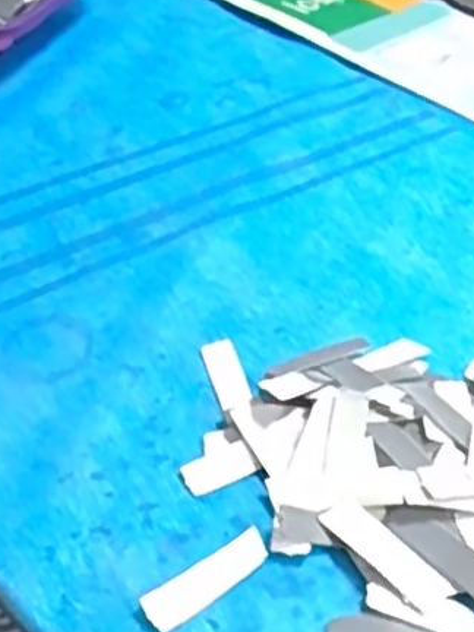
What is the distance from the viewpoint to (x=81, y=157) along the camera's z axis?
45.3 centimetres

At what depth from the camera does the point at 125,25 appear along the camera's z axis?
52.1 centimetres

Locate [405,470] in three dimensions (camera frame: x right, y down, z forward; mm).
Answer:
(59, 54, 313)

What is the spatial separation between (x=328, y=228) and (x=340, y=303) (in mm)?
50

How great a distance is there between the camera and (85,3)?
1.671 ft

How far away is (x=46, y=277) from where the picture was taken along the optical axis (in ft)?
1.294

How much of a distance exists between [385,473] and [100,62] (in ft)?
0.996

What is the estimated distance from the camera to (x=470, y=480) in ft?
1.027

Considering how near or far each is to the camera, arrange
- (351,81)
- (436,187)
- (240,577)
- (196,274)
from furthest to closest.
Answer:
(351,81) → (436,187) → (196,274) → (240,577)

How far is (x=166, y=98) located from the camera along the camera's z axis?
1.590 ft

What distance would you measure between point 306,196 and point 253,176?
0.094 ft

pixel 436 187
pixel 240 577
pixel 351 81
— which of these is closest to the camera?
pixel 240 577

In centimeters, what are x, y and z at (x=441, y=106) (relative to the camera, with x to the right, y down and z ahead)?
(11.4, -11.7, 49.5)

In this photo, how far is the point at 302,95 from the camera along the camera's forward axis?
0.497 metres

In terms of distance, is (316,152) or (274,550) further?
(316,152)

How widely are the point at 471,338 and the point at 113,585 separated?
0.178 meters

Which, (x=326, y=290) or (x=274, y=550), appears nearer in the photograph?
(x=274, y=550)

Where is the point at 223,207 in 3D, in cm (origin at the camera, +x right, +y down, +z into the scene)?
(-0.7, -5.3, 43.2)

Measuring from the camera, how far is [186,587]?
29.7cm

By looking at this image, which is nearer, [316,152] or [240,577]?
[240,577]

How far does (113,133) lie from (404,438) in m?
0.236

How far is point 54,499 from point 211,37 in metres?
0.321

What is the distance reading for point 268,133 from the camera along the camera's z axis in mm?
470
